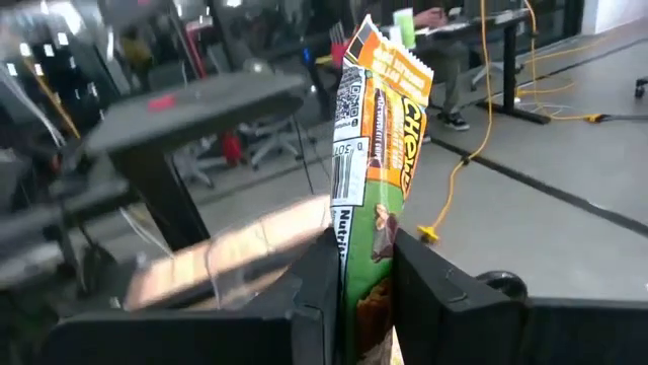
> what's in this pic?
A robot-style gripper holding a wrapped chewy snack bar in a cluttered office or lab space.
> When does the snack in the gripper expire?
Can't tell, no expiry date is readable in this shot.
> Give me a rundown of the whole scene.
A dark gripper is holding an upright snack bar in an orange and green wrapper in front of the camera. Behind it is a blurry workspace with a grey floor, desks, office chairs and yellow-orange cables. Someone is sitting at a desk in the background, only partly in view.
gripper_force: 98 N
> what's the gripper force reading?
98 N
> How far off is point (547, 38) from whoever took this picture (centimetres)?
407.6 centimetres.
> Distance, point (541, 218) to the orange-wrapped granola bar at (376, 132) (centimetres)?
181.5 centimetres.
